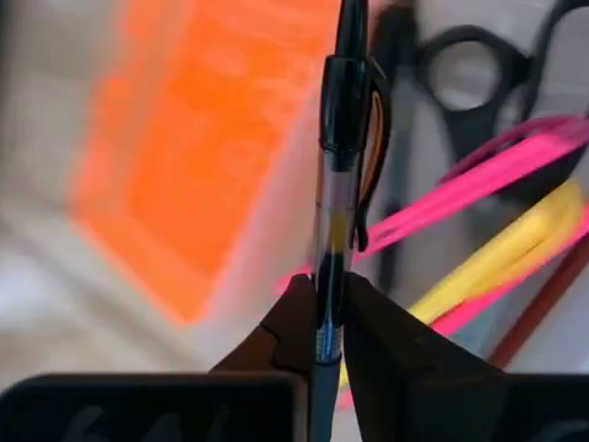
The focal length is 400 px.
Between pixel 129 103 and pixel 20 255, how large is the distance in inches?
8.51

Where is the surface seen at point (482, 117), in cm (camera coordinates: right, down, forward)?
(7.4, -4.1, 15.6)

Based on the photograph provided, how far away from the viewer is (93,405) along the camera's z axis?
0.04m

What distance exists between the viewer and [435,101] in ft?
0.55

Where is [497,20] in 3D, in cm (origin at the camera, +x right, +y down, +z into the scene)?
(8.1, -8.0, 16.0)

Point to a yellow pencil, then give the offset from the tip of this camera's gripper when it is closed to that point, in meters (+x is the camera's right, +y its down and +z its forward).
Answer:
(507, 252), offset (0.068, -0.008, 0.034)

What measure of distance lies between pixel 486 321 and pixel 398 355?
0.390 ft

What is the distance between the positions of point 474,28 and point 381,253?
0.10m

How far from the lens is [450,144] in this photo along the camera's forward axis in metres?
0.17

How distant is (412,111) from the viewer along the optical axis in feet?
0.57

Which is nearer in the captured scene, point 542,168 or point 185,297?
point 542,168

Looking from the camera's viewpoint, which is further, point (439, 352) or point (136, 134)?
point (136, 134)

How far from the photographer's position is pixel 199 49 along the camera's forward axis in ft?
0.76

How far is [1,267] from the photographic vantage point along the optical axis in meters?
0.37

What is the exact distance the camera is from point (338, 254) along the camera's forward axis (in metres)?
0.09

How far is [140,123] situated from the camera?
24.1 cm

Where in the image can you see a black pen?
(335, 184)

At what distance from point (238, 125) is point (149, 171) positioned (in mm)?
68

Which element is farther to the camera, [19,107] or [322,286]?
[19,107]
